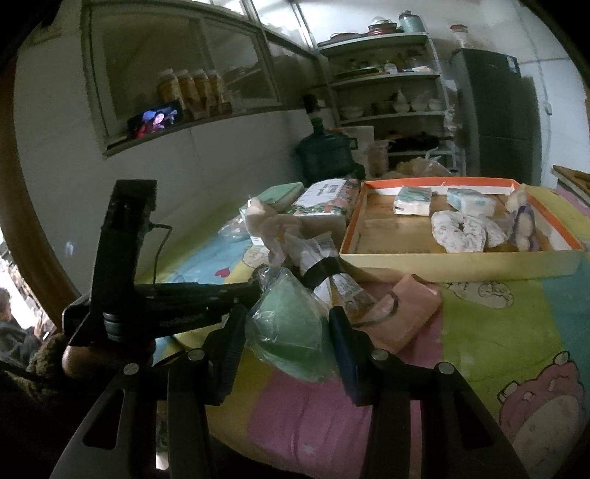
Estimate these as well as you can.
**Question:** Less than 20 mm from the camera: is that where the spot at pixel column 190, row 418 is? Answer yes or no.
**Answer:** no

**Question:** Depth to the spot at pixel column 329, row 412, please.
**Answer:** 124 mm

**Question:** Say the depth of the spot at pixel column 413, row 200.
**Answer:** 278 mm

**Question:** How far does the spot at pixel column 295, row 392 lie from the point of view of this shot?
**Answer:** 143 mm

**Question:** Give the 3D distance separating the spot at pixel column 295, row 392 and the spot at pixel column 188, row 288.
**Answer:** 134 mm

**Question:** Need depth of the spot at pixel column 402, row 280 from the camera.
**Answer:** 180 mm

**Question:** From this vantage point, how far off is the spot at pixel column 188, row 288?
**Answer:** 200 mm

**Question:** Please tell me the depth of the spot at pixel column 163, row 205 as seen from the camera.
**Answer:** 463 mm

